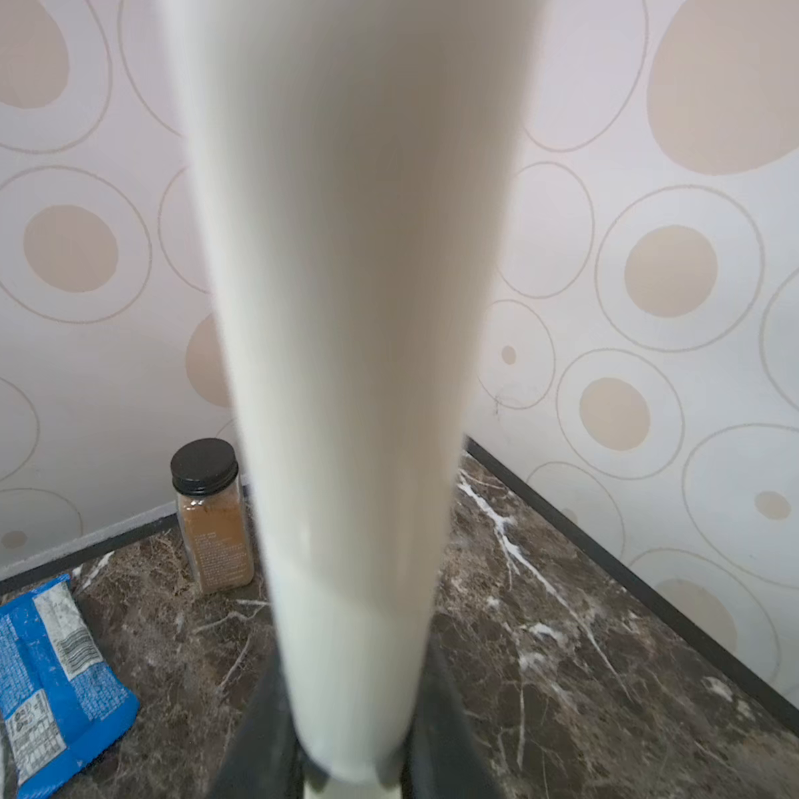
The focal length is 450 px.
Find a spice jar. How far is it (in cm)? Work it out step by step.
Location: (205, 464)
Edge pixels: (200, 439), (223, 589)
Size in pixels = √((223 - 200)² + (589 - 439)²) = 152 px
Real size ≈ 10.9 cm
Distance = focal length × real size / size in pixels = 450 × 10.9 / 152 = 32.3 cm
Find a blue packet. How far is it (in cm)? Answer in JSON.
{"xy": [68, 708], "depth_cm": 26.3}
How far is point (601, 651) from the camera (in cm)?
30.8
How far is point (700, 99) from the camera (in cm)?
26.9
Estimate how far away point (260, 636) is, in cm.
31.4
